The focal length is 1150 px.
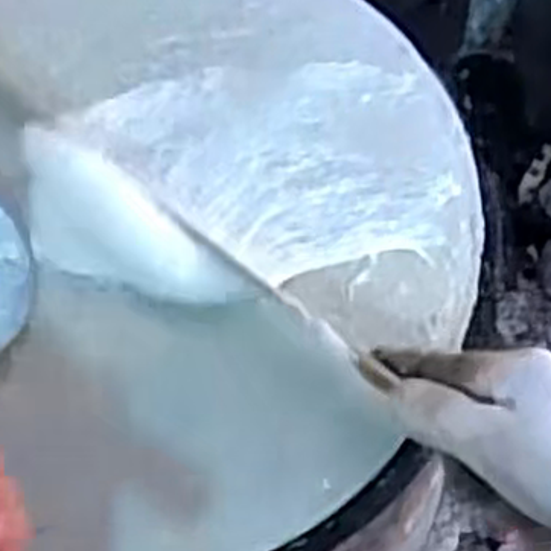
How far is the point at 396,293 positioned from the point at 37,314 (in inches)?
7.15

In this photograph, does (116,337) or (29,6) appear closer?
(116,337)

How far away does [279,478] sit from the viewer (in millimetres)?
550

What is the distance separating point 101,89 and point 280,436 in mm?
223

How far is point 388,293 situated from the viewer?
1.916 ft

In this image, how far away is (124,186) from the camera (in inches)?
22.71

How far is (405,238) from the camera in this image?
23.56 inches

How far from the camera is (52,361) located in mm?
582

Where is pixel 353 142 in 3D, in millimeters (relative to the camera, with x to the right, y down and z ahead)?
(43, -71, 626)

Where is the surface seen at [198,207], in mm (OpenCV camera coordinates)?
(-39, -34, 604)

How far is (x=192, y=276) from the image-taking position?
572 millimetres

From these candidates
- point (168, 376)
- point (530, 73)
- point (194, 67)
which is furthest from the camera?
point (530, 73)

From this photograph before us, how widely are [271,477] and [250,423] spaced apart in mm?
28

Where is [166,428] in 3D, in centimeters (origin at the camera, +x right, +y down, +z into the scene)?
(-5.3, 7.5, 56.1)

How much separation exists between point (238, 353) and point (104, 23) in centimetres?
21.9

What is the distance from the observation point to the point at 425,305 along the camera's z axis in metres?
0.58

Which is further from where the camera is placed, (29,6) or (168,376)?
(29,6)

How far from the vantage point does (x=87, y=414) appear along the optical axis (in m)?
0.57

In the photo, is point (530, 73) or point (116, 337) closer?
point (116, 337)

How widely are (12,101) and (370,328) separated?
23.4cm

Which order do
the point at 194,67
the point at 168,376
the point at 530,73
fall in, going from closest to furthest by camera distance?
the point at 168,376 < the point at 194,67 < the point at 530,73

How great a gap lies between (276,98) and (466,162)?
109mm

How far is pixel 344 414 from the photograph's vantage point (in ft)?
1.81
